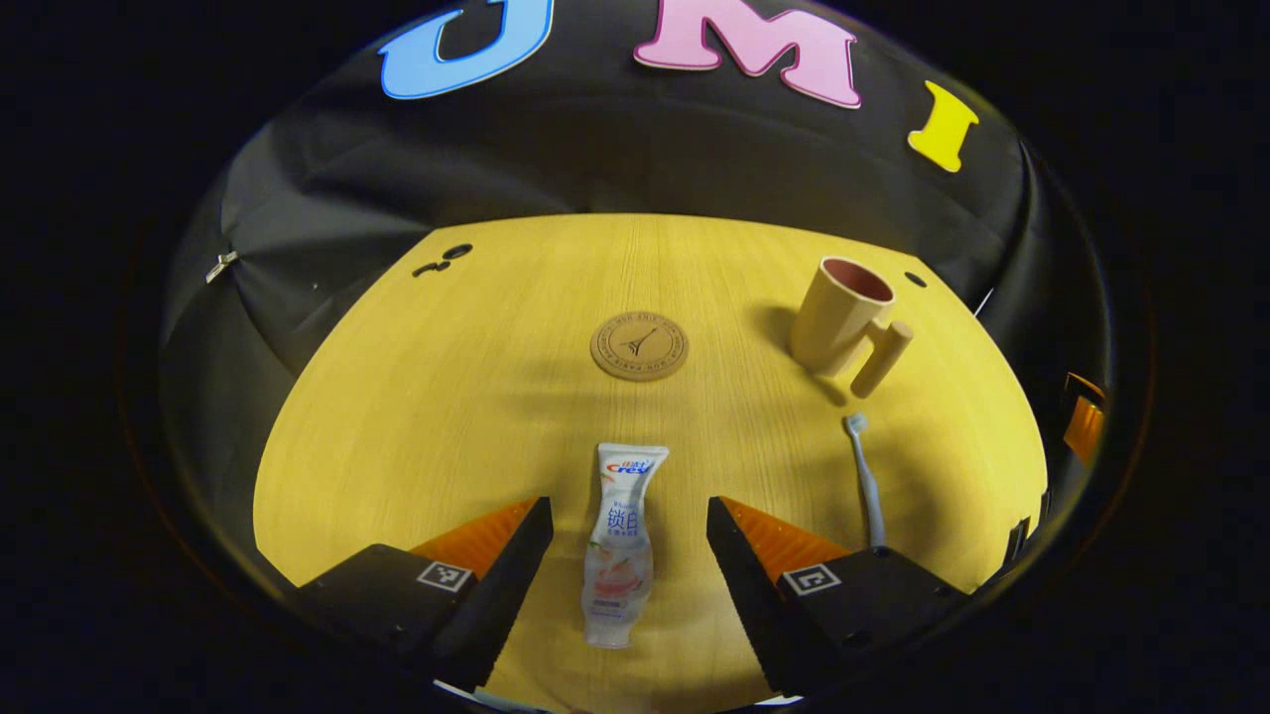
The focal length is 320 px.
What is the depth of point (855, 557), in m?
0.066
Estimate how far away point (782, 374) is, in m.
0.276
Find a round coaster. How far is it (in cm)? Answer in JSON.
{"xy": [637, 340], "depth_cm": 29.7}
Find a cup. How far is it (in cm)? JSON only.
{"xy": [848, 298], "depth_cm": 20.8}
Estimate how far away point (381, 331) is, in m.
0.300
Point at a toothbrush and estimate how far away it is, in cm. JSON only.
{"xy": [853, 422], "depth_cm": 23.1}
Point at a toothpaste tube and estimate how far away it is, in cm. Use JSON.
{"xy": [619, 548], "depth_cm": 15.1}
